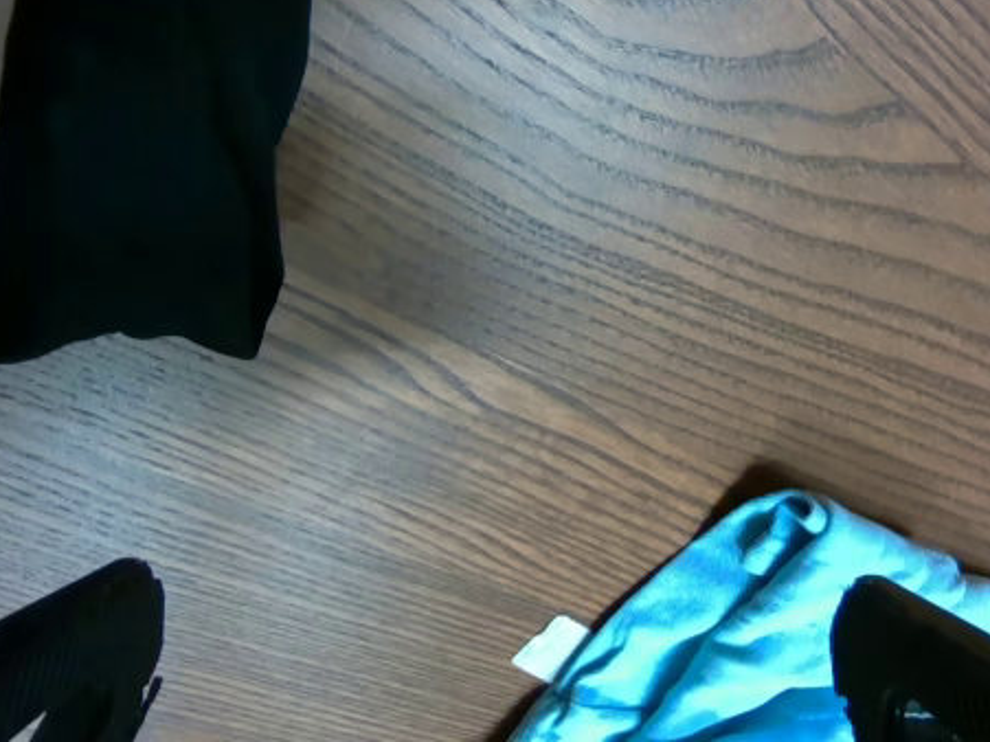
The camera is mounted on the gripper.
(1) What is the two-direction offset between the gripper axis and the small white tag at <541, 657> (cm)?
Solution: To line the gripper up with the small white tag at <541, 657> in its own frame, it should move 1.4 centimeters to the right and 14.1 centimeters down.
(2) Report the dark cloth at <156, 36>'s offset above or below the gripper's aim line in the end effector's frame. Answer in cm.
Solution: The TCP, moving up or down in the gripper's own frame to center on the dark cloth at <156, 36>, needs to go 6.8 centimeters up.
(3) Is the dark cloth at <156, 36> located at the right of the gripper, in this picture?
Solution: Nope.
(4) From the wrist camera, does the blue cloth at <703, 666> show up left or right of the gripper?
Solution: Compared with the jaws, the blue cloth at <703, 666> is off to the right.
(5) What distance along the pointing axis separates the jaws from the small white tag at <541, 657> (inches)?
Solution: Measured along the approach axis, the fingertips are short of the small white tag at <541, 657> by 4.3 inches.
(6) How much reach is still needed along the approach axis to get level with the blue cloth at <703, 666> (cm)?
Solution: The approach-axis offset between the TCP and the blue cloth at <703, 666> is 10.6 centimeters.
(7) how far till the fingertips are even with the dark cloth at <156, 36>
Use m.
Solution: Projected onto the approach axis, the distance from the fingertips to the dark cloth at <156, 36> comes to 0.040 meters.
